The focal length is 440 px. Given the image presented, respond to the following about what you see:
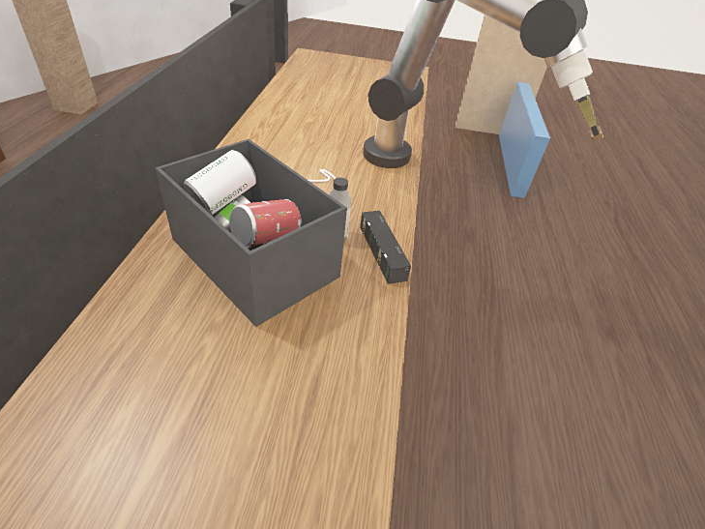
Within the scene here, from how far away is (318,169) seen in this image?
1.164 metres

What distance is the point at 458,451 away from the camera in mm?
1380

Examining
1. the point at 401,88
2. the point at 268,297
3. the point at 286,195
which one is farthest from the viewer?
the point at 401,88

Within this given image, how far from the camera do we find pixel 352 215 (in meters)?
1.031

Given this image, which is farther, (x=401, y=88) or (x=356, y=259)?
(x=401, y=88)

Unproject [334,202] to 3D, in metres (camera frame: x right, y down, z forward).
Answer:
(-0.033, -0.109, 0.772)

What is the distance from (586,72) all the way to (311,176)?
648 millimetres

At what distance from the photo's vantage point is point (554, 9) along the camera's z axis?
82.6 centimetres

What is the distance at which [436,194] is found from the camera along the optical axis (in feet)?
7.998

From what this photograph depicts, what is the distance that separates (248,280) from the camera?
70.0 cm

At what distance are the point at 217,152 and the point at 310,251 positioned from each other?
0.299 m

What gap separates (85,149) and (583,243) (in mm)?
2183

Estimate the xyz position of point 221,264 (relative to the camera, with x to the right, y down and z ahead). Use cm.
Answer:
(-22.6, 0.0, 75.6)

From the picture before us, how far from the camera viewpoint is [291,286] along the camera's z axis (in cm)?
77.5

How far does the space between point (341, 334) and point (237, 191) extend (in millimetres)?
317

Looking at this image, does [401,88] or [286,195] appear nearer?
[286,195]

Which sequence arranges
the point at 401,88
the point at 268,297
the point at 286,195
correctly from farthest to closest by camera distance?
1. the point at 401,88
2. the point at 286,195
3. the point at 268,297

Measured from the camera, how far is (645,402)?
1.574m

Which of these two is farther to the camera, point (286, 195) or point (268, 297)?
point (286, 195)

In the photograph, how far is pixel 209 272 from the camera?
82.6cm

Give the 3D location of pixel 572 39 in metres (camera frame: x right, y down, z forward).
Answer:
(0.417, -0.429, 0.837)

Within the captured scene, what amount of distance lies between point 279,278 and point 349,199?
24.9 cm

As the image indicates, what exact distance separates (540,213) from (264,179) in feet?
6.271
